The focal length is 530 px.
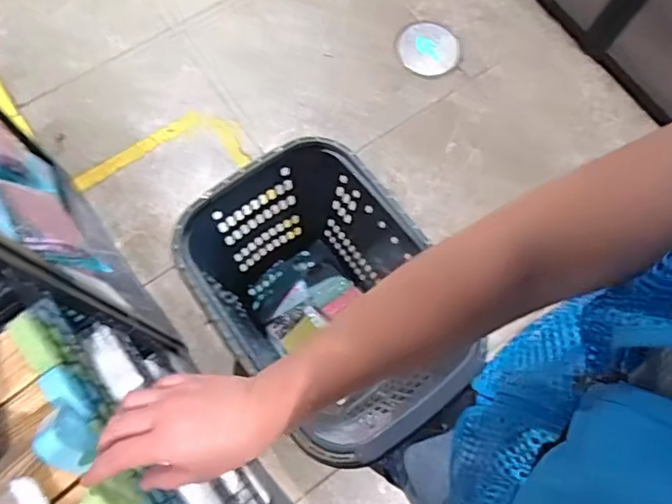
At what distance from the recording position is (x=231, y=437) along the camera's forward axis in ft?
1.117

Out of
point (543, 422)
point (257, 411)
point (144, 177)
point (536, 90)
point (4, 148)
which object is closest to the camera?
point (257, 411)

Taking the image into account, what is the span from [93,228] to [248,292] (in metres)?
0.398

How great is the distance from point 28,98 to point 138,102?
30.5cm

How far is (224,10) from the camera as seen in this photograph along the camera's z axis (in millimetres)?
1518

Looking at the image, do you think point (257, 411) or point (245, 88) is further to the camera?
point (245, 88)

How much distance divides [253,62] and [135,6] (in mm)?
455

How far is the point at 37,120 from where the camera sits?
56.26 inches

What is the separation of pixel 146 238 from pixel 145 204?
0.091m

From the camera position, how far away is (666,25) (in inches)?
51.21

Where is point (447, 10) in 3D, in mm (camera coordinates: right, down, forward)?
(343, -745, 1650)

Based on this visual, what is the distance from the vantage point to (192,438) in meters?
0.338

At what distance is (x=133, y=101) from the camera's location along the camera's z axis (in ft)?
4.908

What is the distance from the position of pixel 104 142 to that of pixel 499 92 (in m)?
1.100

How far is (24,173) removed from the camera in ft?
2.430

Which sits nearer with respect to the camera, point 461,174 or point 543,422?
point 543,422

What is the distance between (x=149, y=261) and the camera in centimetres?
133.7

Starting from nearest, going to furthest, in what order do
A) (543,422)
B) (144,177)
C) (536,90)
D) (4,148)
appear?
(543,422) → (4,148) → (144,177) → (536,90)

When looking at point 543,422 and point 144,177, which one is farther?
point 144,177

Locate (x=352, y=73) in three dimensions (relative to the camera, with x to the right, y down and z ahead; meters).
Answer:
(0.045, -0.502, 1.501)

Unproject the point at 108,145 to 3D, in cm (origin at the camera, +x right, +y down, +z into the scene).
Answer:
(-61.8, -28.9, 144.4)

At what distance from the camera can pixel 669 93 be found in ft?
4.649

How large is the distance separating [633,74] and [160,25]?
1.334m
